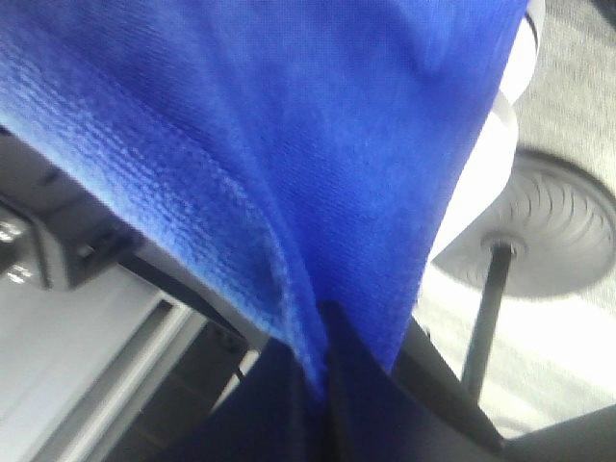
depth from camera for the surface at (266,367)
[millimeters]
86 mm from the camera.
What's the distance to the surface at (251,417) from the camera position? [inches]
About 2.8 in from the camera.
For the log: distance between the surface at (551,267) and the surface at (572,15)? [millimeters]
approx 551 mm
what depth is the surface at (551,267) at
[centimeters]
Maybe 106.8 cm.
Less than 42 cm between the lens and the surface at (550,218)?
no
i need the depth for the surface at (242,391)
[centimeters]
7.9 cm from the camera.
